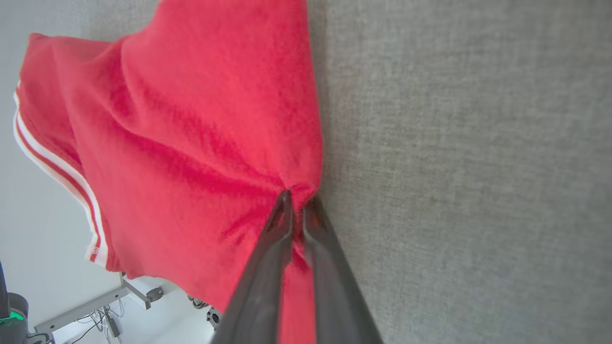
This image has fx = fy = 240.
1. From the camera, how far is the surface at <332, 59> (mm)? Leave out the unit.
76
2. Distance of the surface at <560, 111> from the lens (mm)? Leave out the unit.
51
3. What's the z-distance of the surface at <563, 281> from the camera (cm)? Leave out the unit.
5.8
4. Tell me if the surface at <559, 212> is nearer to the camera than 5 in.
yes
